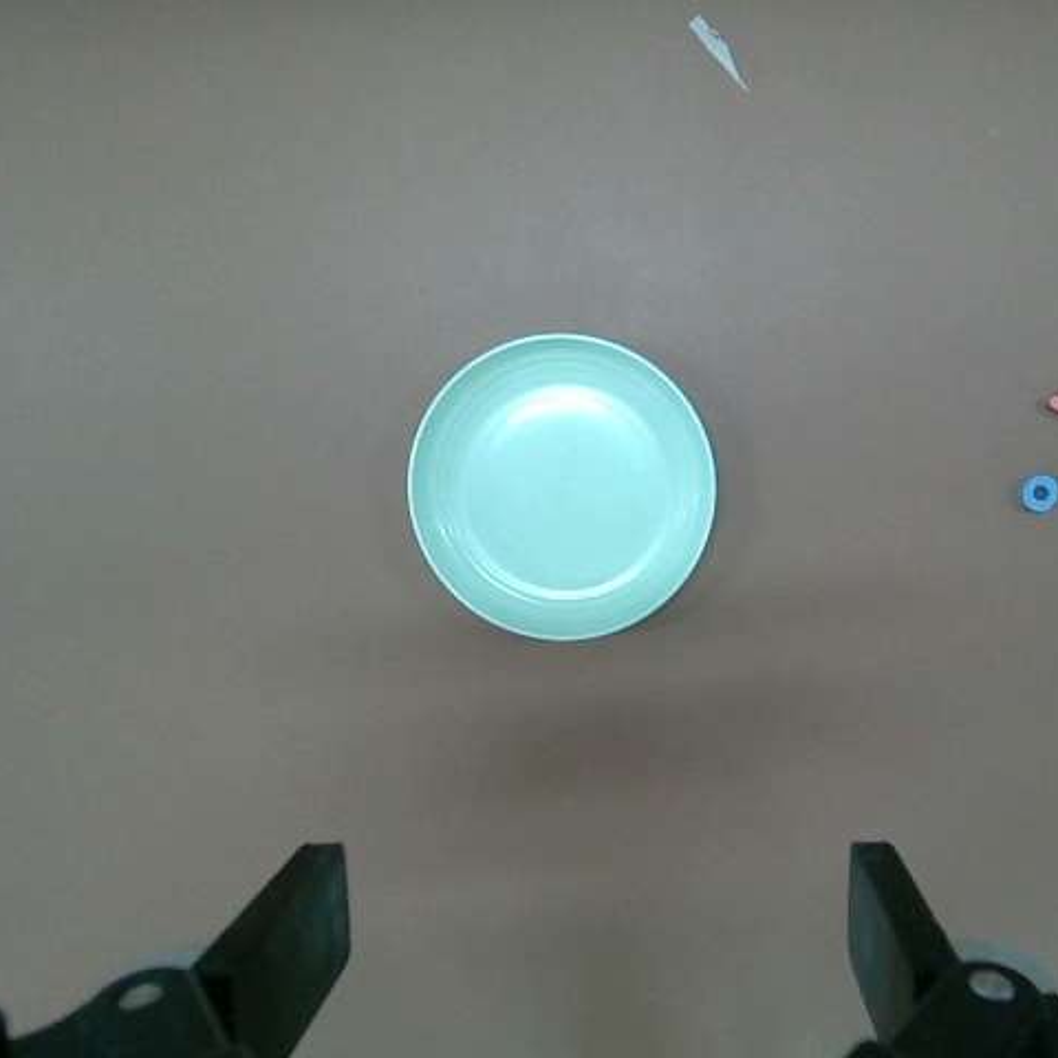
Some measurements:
In this image, the depth of the green plate is roughly 57 centimetres.
The green plate is roughly 20 centimetres across.
